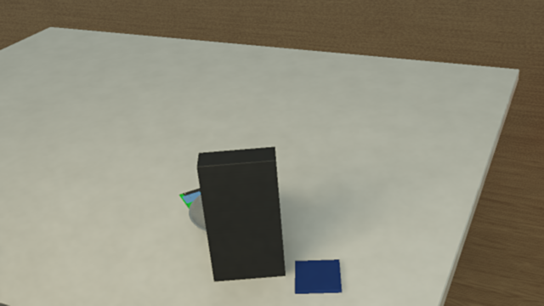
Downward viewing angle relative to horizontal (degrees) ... 29°
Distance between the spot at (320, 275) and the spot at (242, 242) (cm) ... 12 centimeters
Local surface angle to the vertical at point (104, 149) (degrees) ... 90°
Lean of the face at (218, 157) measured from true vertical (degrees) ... 90°
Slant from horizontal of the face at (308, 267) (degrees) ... 0°
